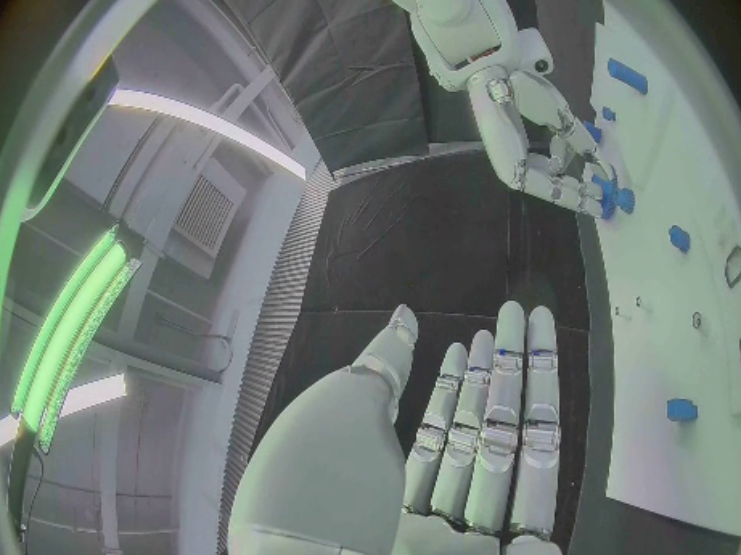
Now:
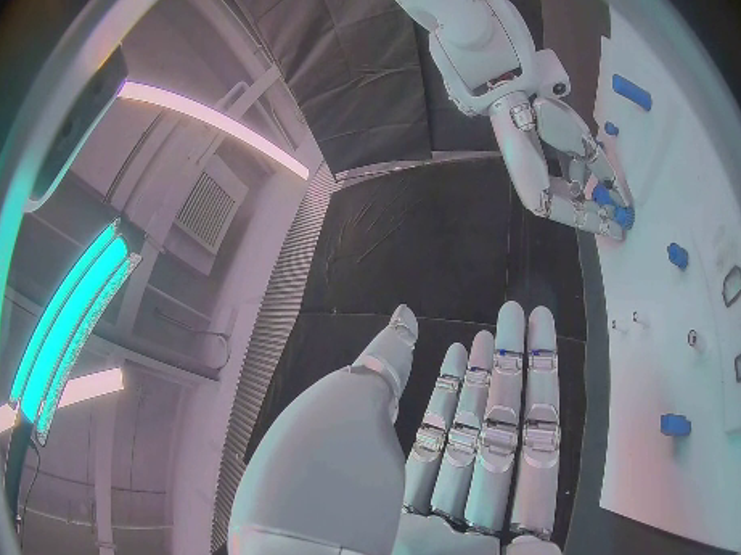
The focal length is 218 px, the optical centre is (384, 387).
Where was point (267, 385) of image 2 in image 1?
[270, 386]
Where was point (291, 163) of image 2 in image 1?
[288, 163]
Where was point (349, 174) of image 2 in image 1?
[347, 171]
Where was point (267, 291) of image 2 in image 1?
[268, 292]
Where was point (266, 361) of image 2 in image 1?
[267, 361]
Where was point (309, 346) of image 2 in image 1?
[310, 346]
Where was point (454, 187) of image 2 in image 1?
[452, 181]
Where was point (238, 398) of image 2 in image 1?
[242, 399]
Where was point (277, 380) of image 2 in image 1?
[279, 381]
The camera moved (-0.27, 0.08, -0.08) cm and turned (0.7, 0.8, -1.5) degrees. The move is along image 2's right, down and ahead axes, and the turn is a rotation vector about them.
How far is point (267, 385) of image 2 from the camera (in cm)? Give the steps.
In image 1: (270, 386)
Lens distortion: too large to triangulate
Depth by eye ≈ 107.3 cm
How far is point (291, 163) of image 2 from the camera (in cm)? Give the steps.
In image 1: (288, 163)
Lens distortion: too large to triangulate
Depth by eye ≈ 145.6 cm
